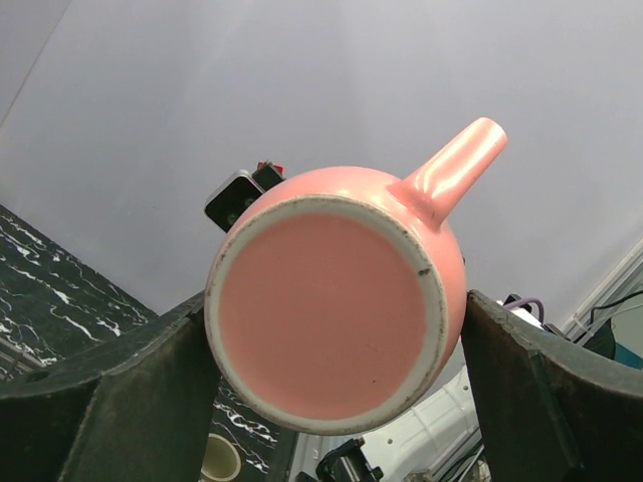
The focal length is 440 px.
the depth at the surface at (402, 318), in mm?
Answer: 103 mm
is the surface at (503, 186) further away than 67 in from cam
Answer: no
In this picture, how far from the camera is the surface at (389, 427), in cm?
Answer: 55.4 cm
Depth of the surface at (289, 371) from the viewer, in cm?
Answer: 10.9 cm
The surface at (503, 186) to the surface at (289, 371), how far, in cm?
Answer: 70.8 cm
